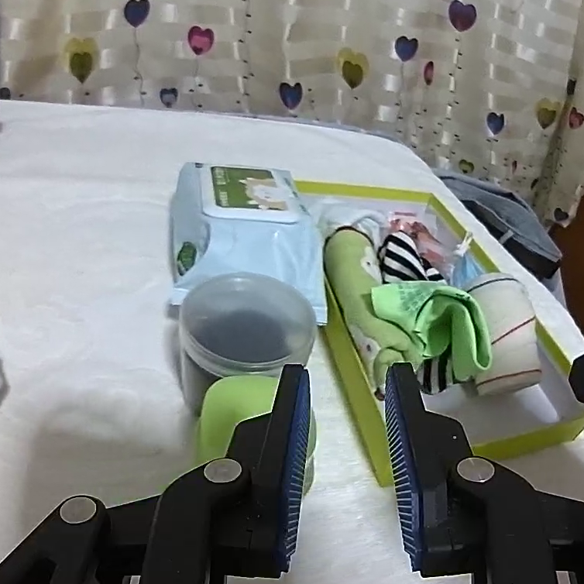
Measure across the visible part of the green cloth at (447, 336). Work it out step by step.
Real span ≈ 6.6 cm
Edges: (406, 282), (476, 374)
Span in pixels = sqrt((476 - 406)^2 + (374 - 282)^2) = 116 px
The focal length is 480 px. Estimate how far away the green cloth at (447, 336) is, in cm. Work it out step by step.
Depth = focal length * real span / span in pixels = 480 * 6.6 / 116 = 27.3 cm
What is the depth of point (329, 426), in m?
0.258
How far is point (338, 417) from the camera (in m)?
0.264
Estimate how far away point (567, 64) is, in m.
0.919
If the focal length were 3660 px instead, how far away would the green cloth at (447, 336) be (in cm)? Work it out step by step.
Depth = focal length * real span / span in pixels = 3660 * 6.6 / 116 = 208.2 cm
